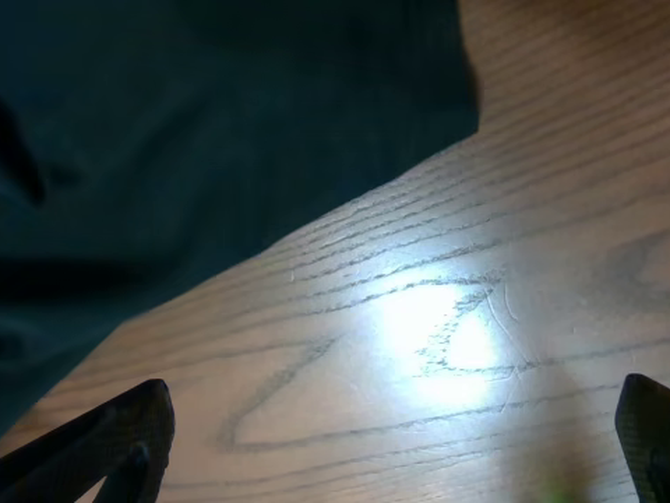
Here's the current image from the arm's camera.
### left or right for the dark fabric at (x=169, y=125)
left

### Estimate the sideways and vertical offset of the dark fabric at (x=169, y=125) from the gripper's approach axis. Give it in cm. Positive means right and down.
(-10, -4)

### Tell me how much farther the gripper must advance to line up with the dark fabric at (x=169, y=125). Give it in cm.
13

